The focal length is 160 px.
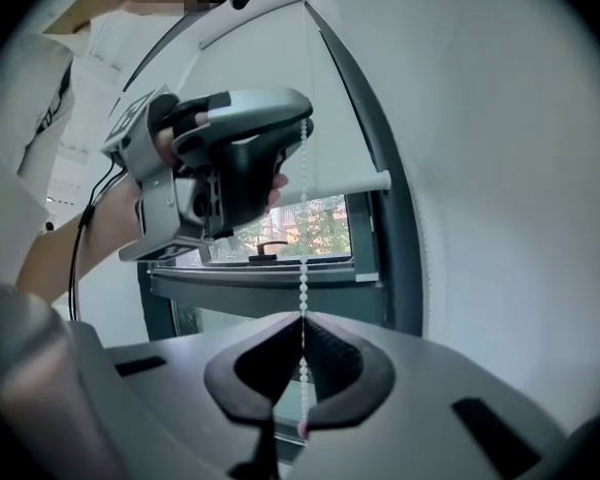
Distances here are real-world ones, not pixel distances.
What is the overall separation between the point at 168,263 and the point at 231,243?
0.272 m

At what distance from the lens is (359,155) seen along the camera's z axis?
0.698 ft

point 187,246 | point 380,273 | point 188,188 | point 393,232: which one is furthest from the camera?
point 380,273

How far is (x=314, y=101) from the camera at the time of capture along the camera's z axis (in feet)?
0.847

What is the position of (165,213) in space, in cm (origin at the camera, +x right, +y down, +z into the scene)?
(-9.3, -1.8, 8.9)

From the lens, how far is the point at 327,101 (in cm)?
24.8

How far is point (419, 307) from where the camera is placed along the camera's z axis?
0.152m

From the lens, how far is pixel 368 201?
0.720ft

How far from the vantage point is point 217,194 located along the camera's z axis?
132mm

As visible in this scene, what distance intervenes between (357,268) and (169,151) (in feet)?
0.816

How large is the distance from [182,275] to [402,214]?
489 millimetres

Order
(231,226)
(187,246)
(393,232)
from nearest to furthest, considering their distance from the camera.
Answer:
(187,246) → (231,226) → (393,232)

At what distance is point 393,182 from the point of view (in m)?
0.173

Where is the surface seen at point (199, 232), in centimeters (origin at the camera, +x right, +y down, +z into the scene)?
(-8.1, -0.5, 11.4)

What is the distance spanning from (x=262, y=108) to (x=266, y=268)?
9.87 inches

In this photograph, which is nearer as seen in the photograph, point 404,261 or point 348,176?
point 404,261

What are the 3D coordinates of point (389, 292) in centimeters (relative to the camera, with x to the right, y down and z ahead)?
(12.1, 7.2, 18.8)

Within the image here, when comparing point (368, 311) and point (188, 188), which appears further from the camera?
point (368, 311)

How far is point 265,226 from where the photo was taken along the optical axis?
21.77 inches

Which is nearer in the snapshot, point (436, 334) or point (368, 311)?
point (436, 334)

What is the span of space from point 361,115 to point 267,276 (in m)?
0.313

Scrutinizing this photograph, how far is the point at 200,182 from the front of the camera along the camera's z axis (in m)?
0.099
